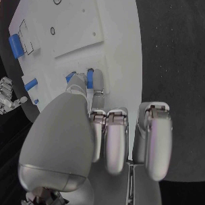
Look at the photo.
Estimate the real-world distance between the upright blue peg near (90,78) and point (133,38). Report lengths in inches. Round it.

3 inches

Measure point (119,38) to point (27,81), straight line. Report lengths in inches. Round it.

12 inches

What's the depth of the upright blue peg near (90,78) in this frame (inches)? Round it.

5 inches

How far is it from point (17,37) over to point (92,60) (inches)? Round it.

10 inches

Who is nearer to the camera, point (27,81) or point (54,60)?

point (54,60)

